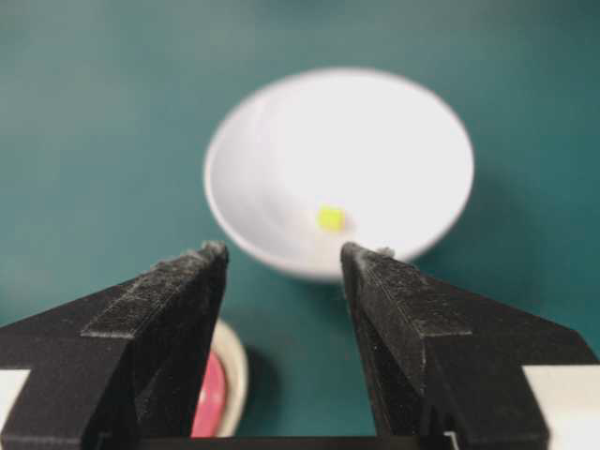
Operator: Point (117, 320) — depth? No need to be exact. Answer in a sentence.
Robot: The camera is 0.10m from point (117, 320).
Operator: Judging from the image, how far is point (539, 285) from point (405, 129)? No need to be exact. Tell me briefly.
Robot: Roughly 0.13m in a straight line.
Operator: Depth reading at point (132, 241)? No need to be exact. Answer in a sentence.
Robot: The camera is 0.41m from point (132, 241).
Operator: How far is point (79, 290) from point (547, 105)? No need to be exact. Answer in a sentence.
Robot: That's roughly 0.36m.
Operator: From where the camera sits, does point (201, 124) lie nearer than point (79, 290)?
Robot: No.
